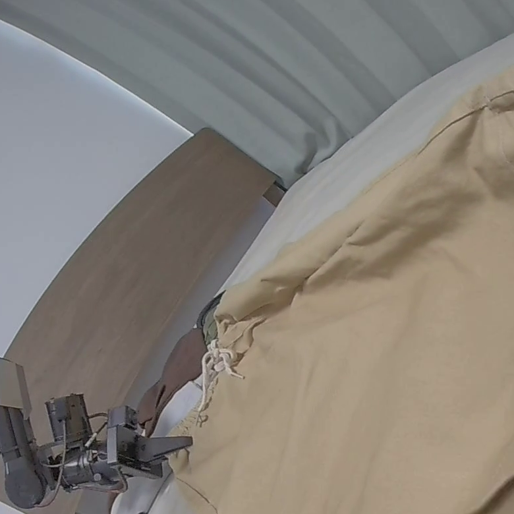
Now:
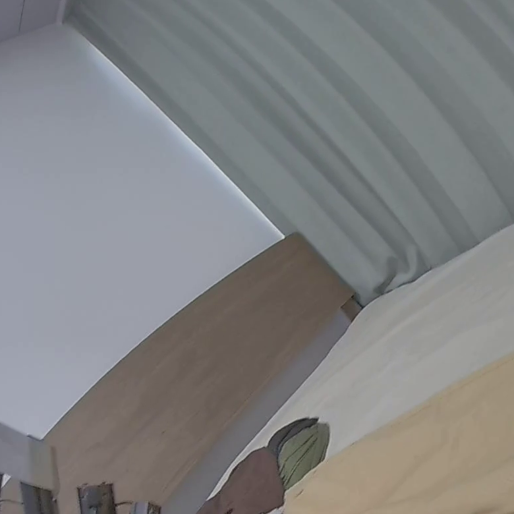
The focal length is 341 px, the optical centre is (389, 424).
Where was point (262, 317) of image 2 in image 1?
[182, 217]
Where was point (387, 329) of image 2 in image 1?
[306, 198]
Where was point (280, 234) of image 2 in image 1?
[189, 132]
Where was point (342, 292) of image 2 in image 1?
[263, 180]
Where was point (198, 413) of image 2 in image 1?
[131, 324]
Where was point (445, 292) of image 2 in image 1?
[361, 150]
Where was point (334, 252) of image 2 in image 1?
[248, 139]
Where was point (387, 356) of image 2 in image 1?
[303, 216]
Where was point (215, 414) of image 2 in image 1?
[149, 322]
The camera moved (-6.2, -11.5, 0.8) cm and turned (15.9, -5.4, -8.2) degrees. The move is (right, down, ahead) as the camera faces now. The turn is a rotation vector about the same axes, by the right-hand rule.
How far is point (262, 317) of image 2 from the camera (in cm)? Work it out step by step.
Same point in image 1: (182, 217)
Lens distortion: too large to triangulate
Estimated depth ~ 121.3 cm
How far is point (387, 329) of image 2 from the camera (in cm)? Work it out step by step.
Same point in image 1: (306, 198)
Lens distortion: too large to triangulate
Estimated depth ~ 95.2 cm
